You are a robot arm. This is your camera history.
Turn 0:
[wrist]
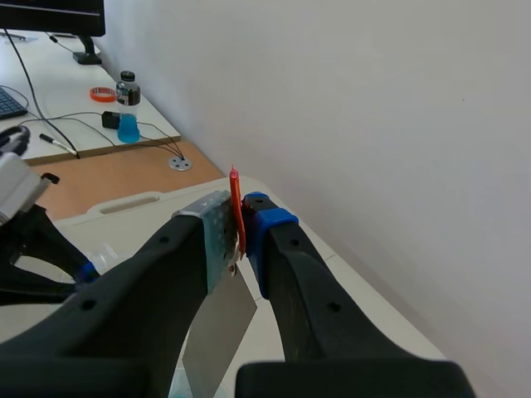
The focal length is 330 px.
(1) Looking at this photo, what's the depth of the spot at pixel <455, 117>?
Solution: Its depth is about 529 mm.
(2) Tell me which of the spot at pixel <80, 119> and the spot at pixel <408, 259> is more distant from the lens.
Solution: the spot at pixel <80, 119>
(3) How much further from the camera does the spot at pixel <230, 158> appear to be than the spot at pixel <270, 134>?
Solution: 157 mm.
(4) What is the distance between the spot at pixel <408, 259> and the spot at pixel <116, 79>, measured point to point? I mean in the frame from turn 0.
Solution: Estimated: 1411 mm.
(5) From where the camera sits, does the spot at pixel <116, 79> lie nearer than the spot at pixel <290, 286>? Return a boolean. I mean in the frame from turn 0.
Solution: false
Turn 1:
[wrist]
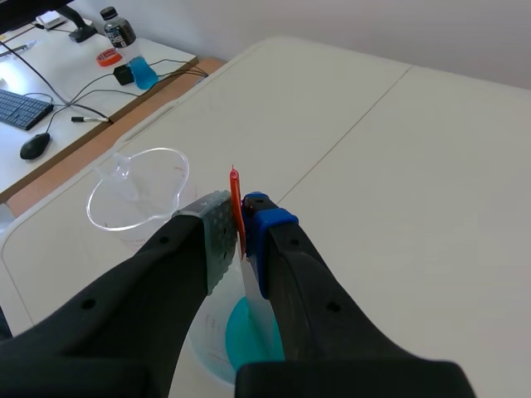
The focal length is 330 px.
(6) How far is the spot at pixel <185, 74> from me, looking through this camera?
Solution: About 1004 mm.
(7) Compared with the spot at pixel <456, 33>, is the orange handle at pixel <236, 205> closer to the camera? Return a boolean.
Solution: true
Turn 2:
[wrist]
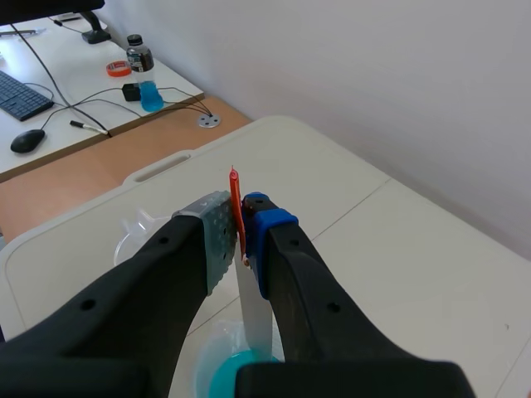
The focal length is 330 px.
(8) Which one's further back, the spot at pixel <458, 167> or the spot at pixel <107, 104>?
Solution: I'd go with the spot at pixel <107, 104>.
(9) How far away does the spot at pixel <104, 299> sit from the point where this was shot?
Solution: That's 65 mm.
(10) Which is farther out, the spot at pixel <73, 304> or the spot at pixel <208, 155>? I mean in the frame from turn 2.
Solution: The spot at pixel <208, 155>, by depth.
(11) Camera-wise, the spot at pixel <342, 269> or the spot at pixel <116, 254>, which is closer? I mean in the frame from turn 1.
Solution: Closer: the spot at pixel <342, 269>
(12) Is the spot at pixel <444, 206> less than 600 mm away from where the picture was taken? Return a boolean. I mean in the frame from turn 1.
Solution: true
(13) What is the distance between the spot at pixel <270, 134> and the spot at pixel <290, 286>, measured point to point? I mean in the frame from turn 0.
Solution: About 806 mm, straight-line.
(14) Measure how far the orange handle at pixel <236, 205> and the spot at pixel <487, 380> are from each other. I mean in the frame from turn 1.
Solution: Straight line: 221 mm.
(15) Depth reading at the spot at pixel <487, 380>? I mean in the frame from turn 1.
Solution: Depth: 216 mm.
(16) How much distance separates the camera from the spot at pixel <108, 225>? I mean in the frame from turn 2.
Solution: Its depth is about 458 mm.
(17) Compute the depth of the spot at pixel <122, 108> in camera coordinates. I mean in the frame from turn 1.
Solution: It's about 939 mm away.
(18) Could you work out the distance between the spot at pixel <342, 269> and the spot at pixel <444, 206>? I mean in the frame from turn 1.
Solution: I get 114 mm.
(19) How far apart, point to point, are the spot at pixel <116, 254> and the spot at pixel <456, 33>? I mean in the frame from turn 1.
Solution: About 581 mm, straight-line.
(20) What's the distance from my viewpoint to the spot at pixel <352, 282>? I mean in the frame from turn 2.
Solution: 409 mm.
